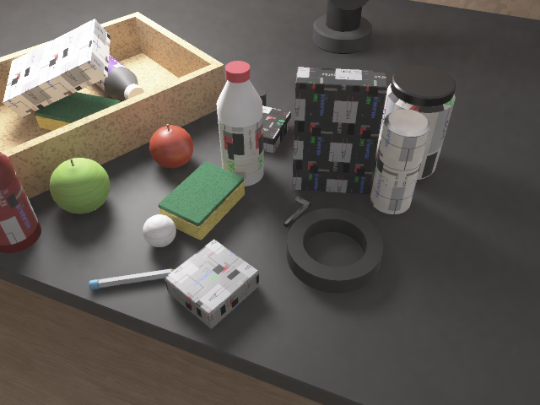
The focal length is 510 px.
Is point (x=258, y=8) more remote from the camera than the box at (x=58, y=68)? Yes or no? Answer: Yes
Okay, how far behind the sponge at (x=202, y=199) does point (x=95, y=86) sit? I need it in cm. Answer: 24.8
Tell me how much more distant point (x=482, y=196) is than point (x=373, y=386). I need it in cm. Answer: 19.3
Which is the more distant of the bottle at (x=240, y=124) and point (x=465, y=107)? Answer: point (x=465, y=107)
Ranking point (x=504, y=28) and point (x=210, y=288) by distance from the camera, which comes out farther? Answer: point (x=504, y=28)
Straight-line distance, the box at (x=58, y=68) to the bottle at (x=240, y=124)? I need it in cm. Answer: 30.8
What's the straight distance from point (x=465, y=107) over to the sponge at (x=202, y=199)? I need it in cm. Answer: 48.1
